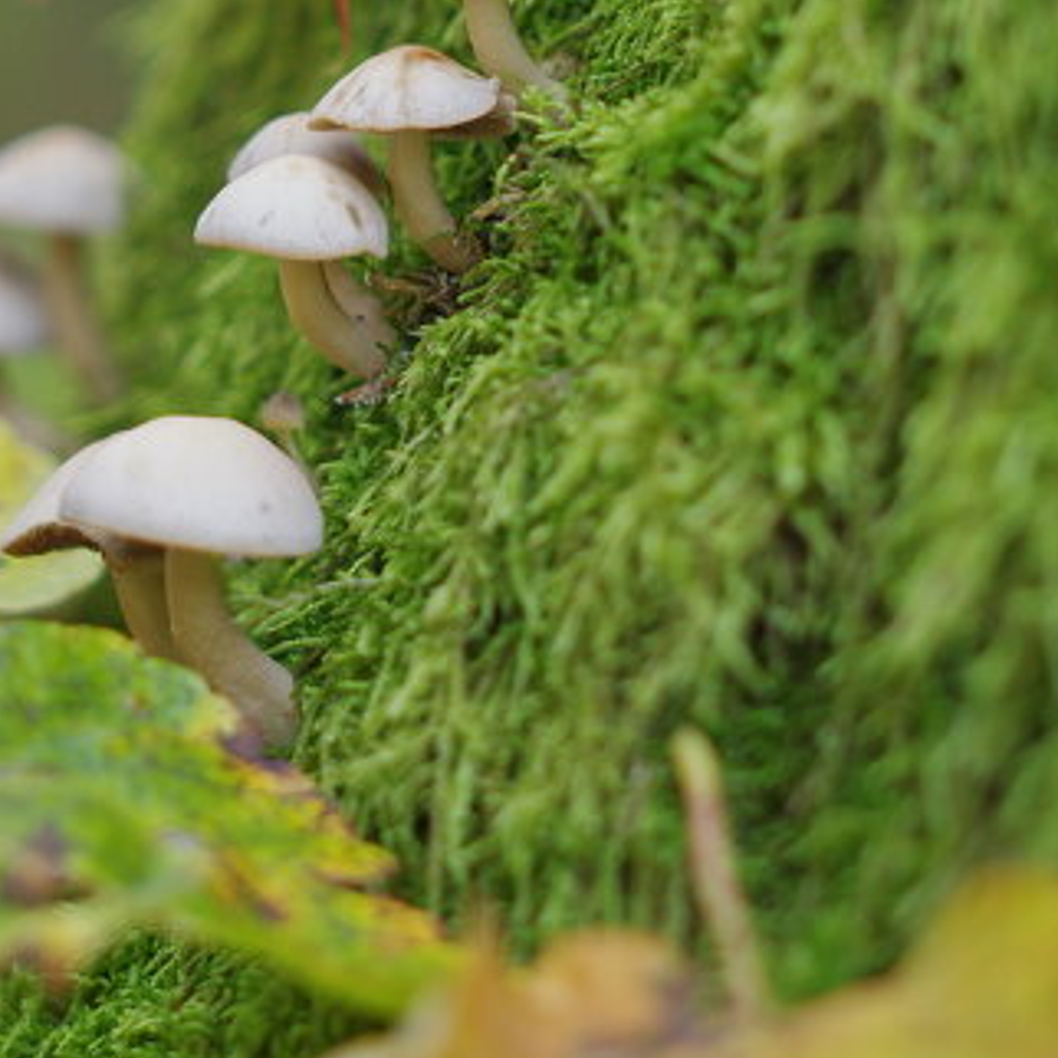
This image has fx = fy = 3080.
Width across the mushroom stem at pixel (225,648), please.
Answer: I'd put it at 0.6 cm.
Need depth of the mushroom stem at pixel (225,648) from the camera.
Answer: Somewhere near 25.7 cm.
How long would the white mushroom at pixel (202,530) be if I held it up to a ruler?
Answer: About 2.8 cm.
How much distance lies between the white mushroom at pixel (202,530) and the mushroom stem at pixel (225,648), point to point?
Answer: The distance is about 1.9 cm.
